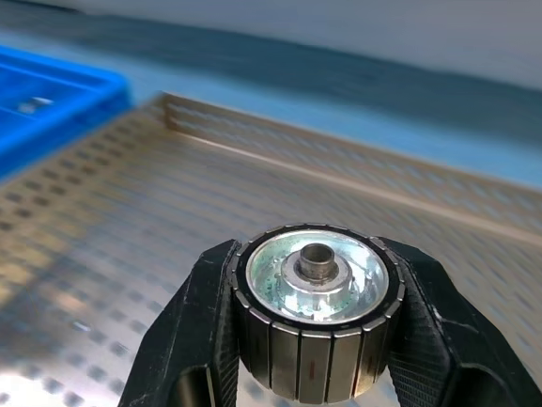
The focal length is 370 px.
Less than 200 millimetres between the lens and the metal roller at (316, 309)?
yes
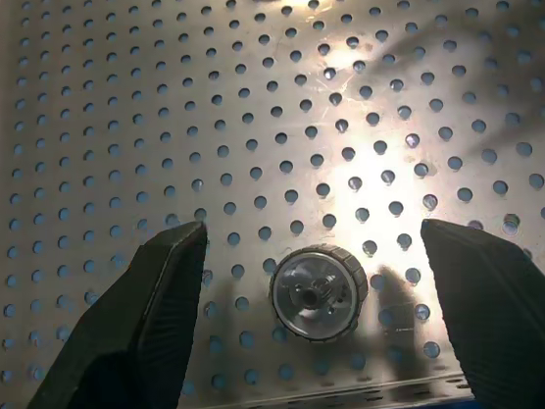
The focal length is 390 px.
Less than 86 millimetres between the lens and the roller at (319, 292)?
no
